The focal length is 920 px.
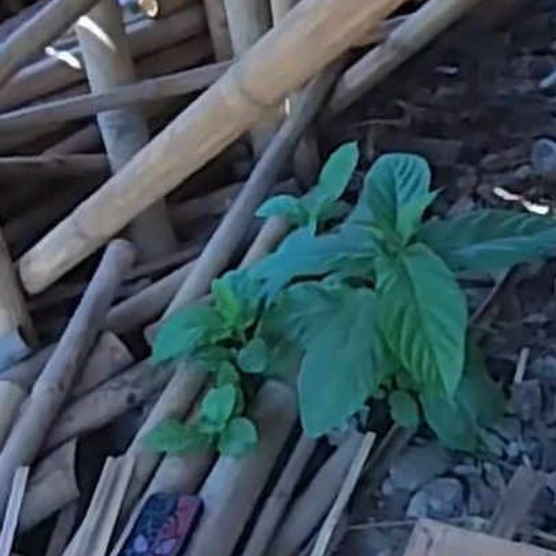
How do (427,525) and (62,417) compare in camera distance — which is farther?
(62,417)

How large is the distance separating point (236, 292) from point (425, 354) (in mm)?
347

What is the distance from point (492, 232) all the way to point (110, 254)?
60.7 cm

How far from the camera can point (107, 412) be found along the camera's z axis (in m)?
1.39

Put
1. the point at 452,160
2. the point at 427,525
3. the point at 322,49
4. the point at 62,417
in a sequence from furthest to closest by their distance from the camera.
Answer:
the point at 452,160 > the point at 62,417 > the point at 322,49 > the point at 427,525

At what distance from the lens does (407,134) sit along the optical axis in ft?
7.66

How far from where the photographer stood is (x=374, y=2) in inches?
35.14

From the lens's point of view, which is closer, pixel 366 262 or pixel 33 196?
pixel 366 262

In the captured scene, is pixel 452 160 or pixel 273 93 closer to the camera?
pixel 273 93

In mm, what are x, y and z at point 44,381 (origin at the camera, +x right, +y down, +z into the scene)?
(-347, 154, 1360)

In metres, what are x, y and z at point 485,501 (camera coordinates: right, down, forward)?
(0.307, 0.331, 1.343)

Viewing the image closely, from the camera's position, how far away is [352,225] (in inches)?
56.70

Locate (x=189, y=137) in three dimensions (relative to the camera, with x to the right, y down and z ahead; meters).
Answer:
(-0.106, -0.167, 1.121)

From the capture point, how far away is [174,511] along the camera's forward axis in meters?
1.17

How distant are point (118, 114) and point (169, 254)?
0.29 meters

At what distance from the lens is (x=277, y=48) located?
3.176ft

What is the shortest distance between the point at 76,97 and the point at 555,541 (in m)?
1.17

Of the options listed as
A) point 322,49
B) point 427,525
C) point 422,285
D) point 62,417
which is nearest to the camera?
point 427,525

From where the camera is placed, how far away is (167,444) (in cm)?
130.5

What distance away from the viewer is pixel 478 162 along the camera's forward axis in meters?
2.13

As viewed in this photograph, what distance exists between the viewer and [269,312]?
145.6 centimetres

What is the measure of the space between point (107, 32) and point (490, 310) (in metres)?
0.84

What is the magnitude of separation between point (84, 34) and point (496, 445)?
101.8 cm
